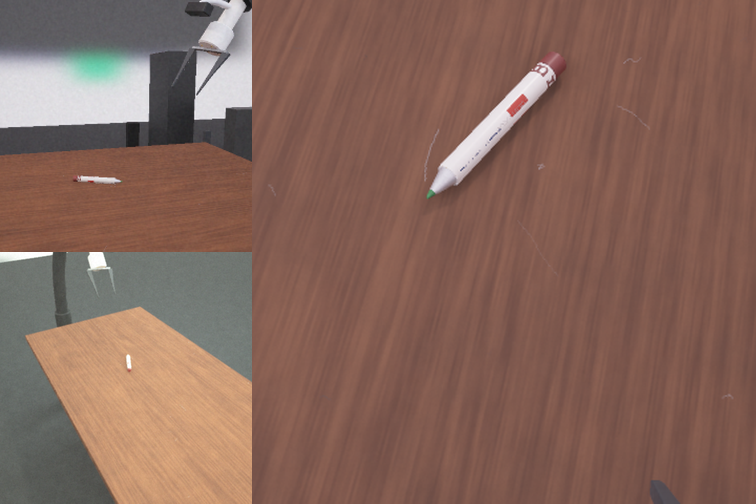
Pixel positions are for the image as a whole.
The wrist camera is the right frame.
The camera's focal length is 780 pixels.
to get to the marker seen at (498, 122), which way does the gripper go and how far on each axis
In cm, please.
3.2 right, then 5.5 up, then 28.8 forward
